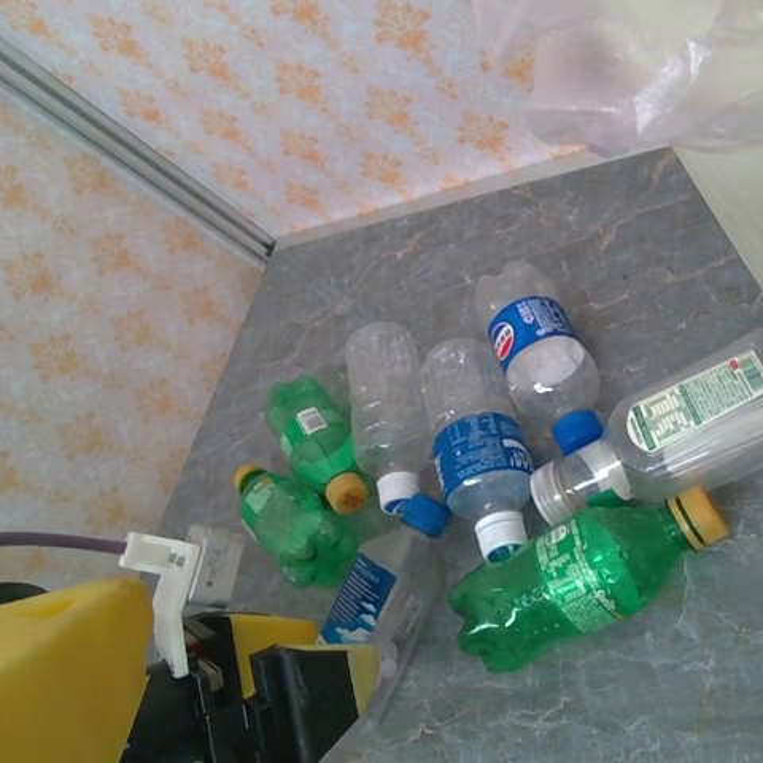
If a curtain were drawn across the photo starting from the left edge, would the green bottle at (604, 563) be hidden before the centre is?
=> No
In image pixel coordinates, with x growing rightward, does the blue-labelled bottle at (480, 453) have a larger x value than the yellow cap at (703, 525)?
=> No
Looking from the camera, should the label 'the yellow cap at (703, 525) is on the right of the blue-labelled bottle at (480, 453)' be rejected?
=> No
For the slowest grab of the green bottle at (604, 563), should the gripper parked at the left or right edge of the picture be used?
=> Left
